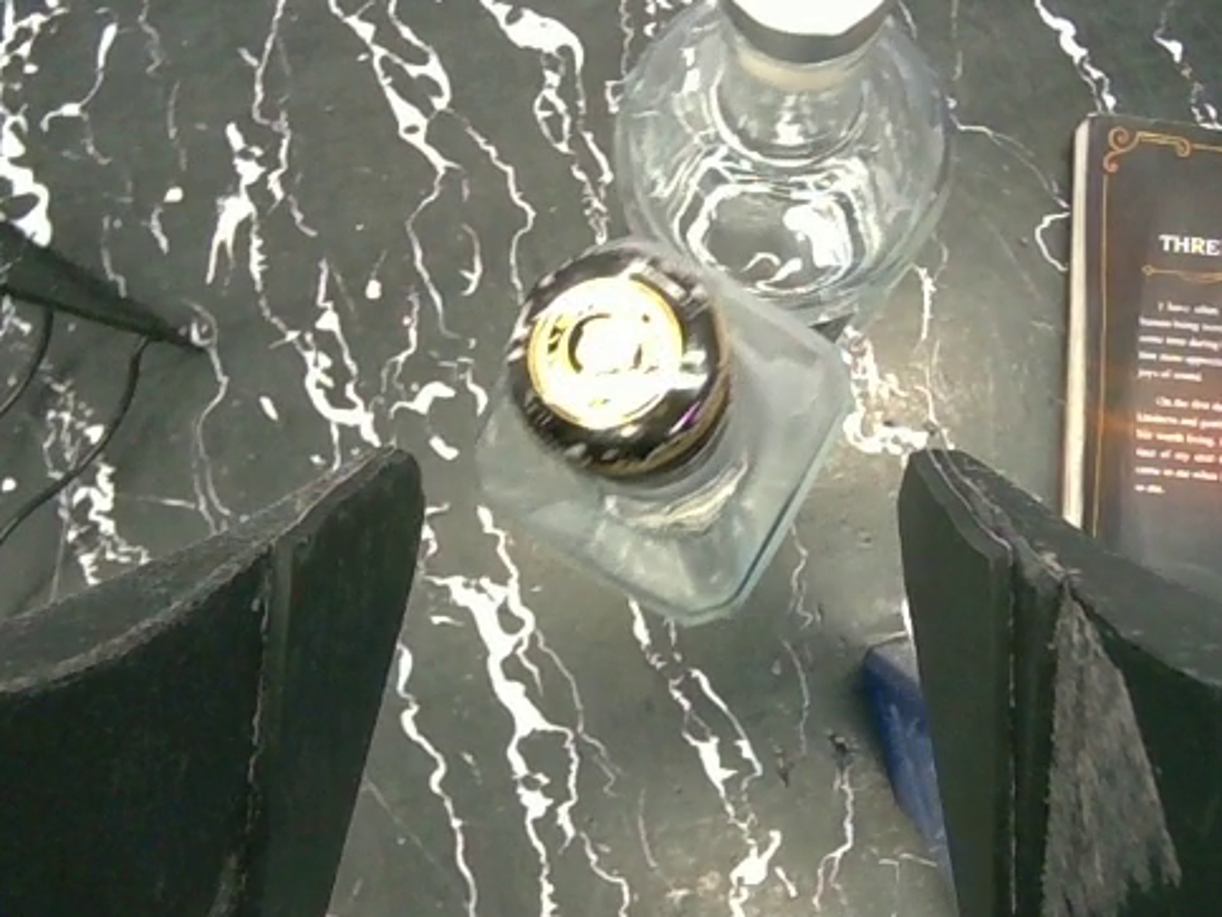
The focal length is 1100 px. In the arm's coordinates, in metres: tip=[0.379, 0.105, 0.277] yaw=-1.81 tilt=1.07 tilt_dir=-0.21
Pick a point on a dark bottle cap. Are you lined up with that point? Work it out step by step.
Dark bottle cap: at (617, 344)
Going straight down, the gripper lands at: (661, 474)
Error right in the picture ≈ -0.005 m
Error up in the picture ≈ 0.014 m
Picture right, in the arm's axes = (cos(yaw), sin(yaw)) = (cos(-1.81), sin(-1.81)) = (-0.237, -0.972)
Picture up, in the arm's axes = (-sin(yaw), cos(yaw)) = (0.972, -0.237)
Move = error right × picture right + error up × picture up = -0.005 × (-0.237, -0.972) + 0.014 × (0.972, -0.237) = (0.015, 0.002) m
Goal = tip + move = (0.379, 0.105) + (0.015, 0.002) = (0.394, 0.107) m
Distance to move = √(0.015² + 0.002²) = 0.015 m
Lined up (within 0.02 m)? 0.015 < 0.02, so yes
